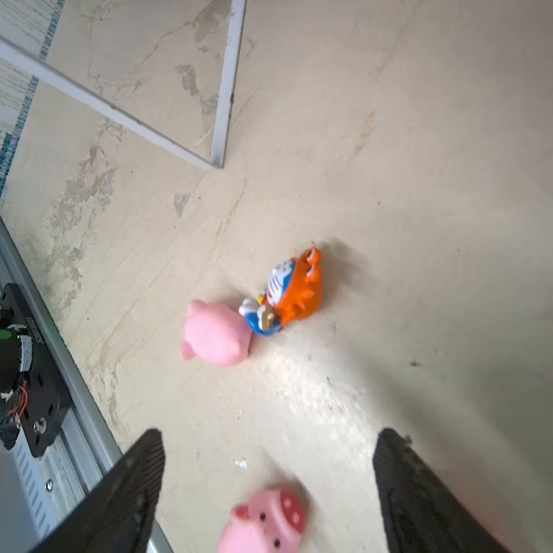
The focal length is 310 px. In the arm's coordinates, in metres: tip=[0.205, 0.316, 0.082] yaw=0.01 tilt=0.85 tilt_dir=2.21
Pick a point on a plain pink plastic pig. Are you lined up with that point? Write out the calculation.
Plain pink plastic pig: at (267, 525)
Going straight down, the gripper lands at: (344, 407)
Offset right in the picture ≈ -0.031 m
Offset up in the picture ≈ -0.048 m
Picture right, in the arm's axes = (cos(yaw), sin(yaw)) = (cos(0.01), sin(0.01)) = (1.000, 0.010)
Picture up, in the arm's axes = (-sin(yaw), cos(yaw)) = (-0.010, 1.000)
Move = offset right × picture right + offset up × picture up = -0.031 × (1.000, 0.010) + (-0.048) × (-0.010, 1.000) = (-0.031, -0.048) m
Target = tip + move = (0.205, 0.316) + (-0.031, -0.048) = (0.174, 0.268) m
Length of the move = √((-0.031)² + (-0.048)²) = 0.057 m
Lined up (within 0.02 m)? 0.057 ≥ 0.02, so no
